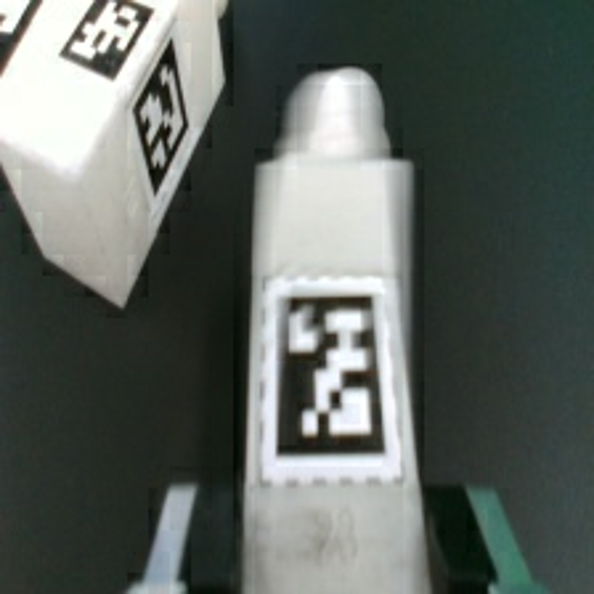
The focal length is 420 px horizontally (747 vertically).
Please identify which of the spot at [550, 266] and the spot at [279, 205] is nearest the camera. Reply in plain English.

Between the spot at [279, 205] and the spot at [550, 266], the nearer to the camera turns out to be the spot at [279, 205].

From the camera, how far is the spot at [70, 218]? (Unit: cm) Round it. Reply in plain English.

In camera coordinates, the spot at [70, 218] has a depth of 11 centimetres.

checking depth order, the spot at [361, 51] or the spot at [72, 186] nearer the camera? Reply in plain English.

Of the spot at [72, 186] and the spot at [361, 51], the one nearer the lens is the spot at [72, 186].

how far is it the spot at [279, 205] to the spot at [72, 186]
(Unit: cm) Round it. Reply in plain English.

The Euclidean distance from the spot at [279, 205] to the spot at [72, 186] measures 6 centimetres.

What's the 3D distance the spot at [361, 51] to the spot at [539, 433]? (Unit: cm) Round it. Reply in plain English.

In the real scene, the spot at [361, 51] and the spot at [539, 433] are separated by 10 centimetres, point to point.

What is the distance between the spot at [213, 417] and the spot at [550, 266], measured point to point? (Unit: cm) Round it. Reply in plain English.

The spot at [213, 417] and the spot at [550, 266] are 10 centimetres apart.

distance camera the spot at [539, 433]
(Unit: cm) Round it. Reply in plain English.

The distance from the camera to the spot at [539, 433] comes out to 11 centimetres.

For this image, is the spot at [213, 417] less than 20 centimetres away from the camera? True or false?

true

